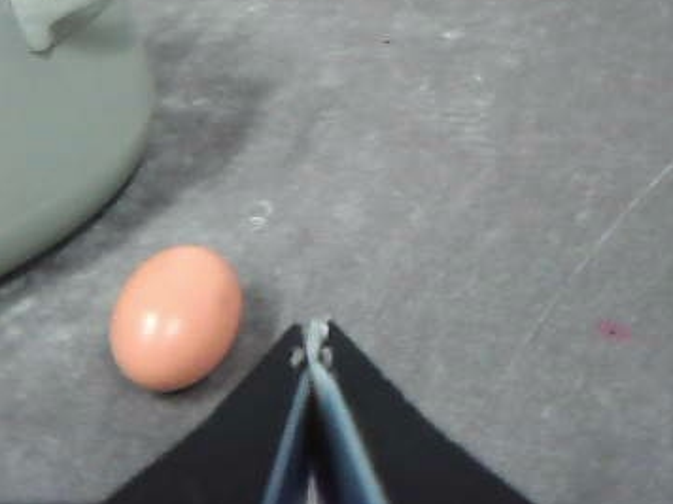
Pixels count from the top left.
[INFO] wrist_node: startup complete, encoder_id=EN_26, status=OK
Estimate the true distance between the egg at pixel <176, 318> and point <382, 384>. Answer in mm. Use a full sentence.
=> From the egg at pixel <176, 318> to point <382, 384> it is 188 millimeters.
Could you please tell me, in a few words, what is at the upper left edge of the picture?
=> A rounded, grey-green object
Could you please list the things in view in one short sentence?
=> An egg, part of a rounded grey-green object and the gripper's fingers are in view on a grey surface.
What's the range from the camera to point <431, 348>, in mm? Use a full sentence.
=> Measured from the camera, point <431, 348> is 305 millimeters away.
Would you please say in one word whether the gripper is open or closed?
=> Closed
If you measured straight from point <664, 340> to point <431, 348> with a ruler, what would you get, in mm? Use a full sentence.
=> A string stretched from point <664, 340> to point <431, 348> would measure 78 millimeters.
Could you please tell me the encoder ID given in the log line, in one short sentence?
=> The encoder ID is EN_26.
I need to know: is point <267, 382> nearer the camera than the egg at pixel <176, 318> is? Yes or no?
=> yes
